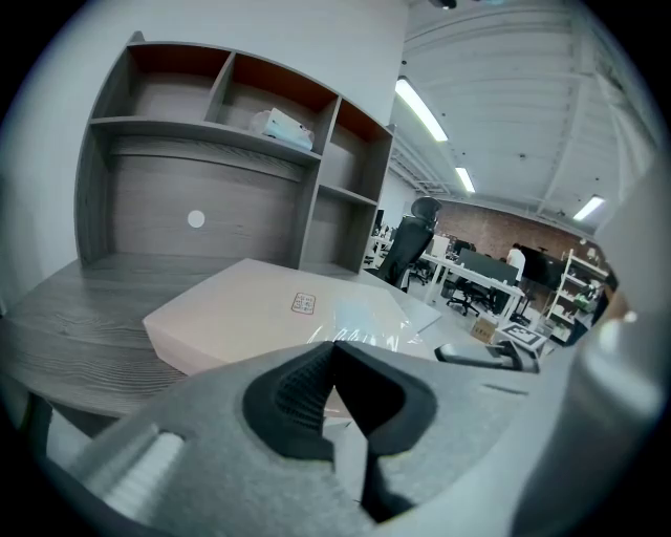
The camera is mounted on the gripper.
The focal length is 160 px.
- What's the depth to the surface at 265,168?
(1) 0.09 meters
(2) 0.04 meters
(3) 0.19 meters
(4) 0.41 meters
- (4)
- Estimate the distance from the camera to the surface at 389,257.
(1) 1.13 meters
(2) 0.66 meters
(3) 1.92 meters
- (1)
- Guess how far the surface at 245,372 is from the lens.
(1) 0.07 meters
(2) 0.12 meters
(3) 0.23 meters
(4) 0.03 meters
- (1)
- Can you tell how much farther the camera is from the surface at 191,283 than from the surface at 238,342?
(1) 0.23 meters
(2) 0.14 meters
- (2)
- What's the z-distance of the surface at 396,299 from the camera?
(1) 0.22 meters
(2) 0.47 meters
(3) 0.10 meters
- (2)
